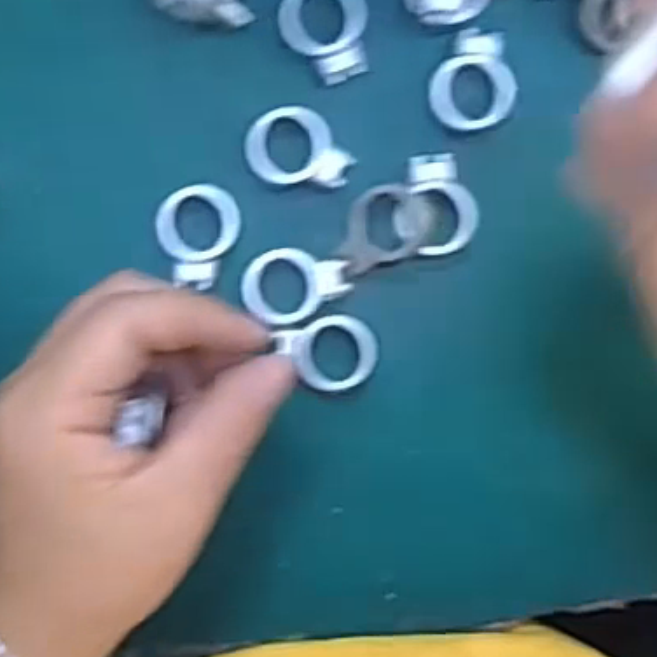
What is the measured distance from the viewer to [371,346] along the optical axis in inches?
13.43

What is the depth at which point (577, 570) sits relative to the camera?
0.357 meters

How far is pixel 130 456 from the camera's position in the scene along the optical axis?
266 millimetres

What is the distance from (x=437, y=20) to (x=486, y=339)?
0.360ft

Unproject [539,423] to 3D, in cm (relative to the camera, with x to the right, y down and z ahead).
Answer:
(7.5, 3.4, 35.1)

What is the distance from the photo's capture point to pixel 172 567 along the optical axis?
279mm

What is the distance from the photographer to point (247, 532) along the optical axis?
0.349 m

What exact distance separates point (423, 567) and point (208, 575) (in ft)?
0.254

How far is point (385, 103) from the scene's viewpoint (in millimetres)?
343

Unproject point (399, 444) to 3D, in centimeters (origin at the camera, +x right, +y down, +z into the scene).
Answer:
(2.5, 4.1, 34.6)

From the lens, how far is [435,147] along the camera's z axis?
0.344 metres

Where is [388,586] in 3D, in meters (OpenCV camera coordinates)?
(0.021, 0.092, 0.350)

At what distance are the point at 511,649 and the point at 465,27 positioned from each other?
0.215 meters

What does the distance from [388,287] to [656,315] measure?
10.8 cm

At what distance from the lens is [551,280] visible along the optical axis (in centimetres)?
34.4

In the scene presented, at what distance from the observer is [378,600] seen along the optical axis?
351 millimetres

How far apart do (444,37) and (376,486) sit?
15.7 centimetres

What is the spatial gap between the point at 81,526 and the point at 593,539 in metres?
0.188
